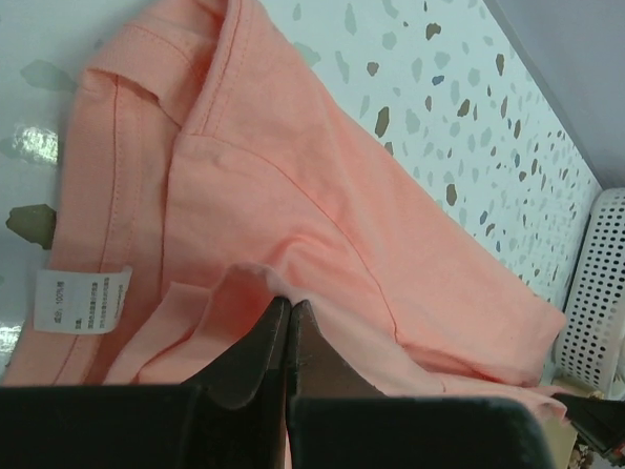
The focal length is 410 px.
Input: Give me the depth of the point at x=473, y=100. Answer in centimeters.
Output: Its depth is about 33.9cm.
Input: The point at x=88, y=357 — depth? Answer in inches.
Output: That's 6.2in.
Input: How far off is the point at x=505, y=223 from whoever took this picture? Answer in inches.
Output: Its depth is about 17.1in.
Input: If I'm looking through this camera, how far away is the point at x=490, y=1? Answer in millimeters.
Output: It's 329mm away.
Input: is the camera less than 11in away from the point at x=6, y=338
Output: yes
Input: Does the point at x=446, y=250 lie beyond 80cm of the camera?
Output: no
